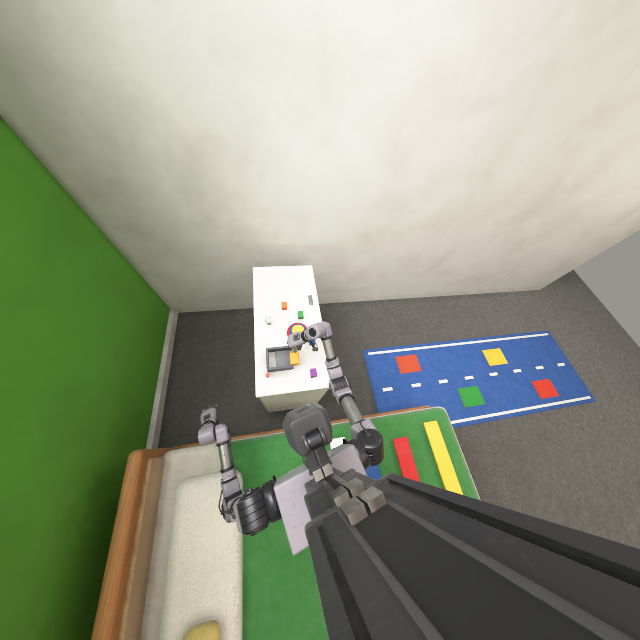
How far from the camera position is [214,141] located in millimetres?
1088

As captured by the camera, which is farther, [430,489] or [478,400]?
[478,400]

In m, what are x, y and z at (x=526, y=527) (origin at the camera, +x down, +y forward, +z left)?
(0.134, 0.146, -0.134)

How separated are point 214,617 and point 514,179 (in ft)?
9.47

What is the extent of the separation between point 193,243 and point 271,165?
78.7cm

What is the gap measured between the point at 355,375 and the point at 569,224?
2.37 metres

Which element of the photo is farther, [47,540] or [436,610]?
[47,540]

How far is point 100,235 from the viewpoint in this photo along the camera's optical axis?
1.39 metres

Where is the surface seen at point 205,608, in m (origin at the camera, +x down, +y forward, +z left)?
(1.231, 0.961, 0.489)

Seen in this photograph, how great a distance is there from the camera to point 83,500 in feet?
3.73

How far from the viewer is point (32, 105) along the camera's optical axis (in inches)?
35.21

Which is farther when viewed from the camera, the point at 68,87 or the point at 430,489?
the point at 68,87

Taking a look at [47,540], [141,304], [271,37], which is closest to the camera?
[271,37]

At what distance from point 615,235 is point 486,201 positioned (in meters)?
1.88

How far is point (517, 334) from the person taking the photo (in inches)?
106.66

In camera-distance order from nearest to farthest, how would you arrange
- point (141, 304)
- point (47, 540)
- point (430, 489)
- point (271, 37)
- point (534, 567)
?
point (534, 567) < point (430, 489) < point (271, 37) < point (47, 540) < point (141, 304)

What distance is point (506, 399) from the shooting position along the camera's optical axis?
2296mm

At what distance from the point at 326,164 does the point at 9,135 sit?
1365 millimetres

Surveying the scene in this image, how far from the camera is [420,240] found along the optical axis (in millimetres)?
1911

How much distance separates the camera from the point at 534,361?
2558mm

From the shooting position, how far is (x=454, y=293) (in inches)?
112.46

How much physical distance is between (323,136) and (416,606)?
58.53 inches

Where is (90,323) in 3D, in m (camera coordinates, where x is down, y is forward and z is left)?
(0.020, 1.262, 1.286)
